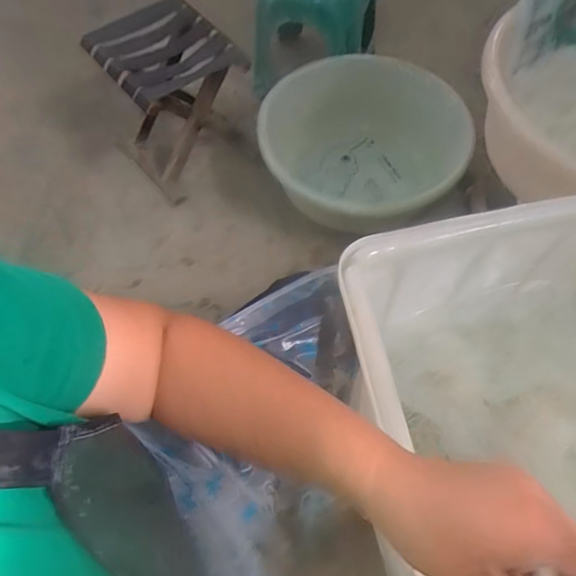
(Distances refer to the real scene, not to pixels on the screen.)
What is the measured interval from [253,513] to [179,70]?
2.993 ft

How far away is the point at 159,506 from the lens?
29.2 centimetres

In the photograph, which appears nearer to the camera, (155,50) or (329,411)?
(329,411)

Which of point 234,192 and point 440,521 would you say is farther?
point 234,192

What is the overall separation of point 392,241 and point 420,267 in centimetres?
5.4

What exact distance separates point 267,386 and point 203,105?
91.7cm

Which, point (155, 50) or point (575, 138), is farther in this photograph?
point (155, 50)

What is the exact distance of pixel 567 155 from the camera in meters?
0.81

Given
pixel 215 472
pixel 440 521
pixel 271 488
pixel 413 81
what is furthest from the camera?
pixel 413 81

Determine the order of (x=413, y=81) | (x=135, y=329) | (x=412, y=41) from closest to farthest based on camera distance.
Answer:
1. (x=135, y=329)
2. (x=413, y=81)
3. (x=412, y=41)

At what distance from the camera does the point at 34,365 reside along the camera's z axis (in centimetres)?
23.3

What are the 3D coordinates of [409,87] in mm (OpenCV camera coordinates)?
(338, -555, 1303)

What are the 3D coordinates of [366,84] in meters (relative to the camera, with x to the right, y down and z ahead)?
(0.212, -0.549, 1.269)

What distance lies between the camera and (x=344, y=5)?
1177 mm

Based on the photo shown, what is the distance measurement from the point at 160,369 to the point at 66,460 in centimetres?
11.9

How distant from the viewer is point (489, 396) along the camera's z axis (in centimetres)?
64.1

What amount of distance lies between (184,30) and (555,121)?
0.82m

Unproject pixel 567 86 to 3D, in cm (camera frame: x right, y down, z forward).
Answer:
(48.5, -34.9, 81.4)

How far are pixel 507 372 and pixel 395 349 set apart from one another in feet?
0.52

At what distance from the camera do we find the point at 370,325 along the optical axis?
0.52 meters

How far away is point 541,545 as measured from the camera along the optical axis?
202mm

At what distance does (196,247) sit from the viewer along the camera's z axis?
1.12 meters

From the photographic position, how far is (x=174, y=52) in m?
1.10
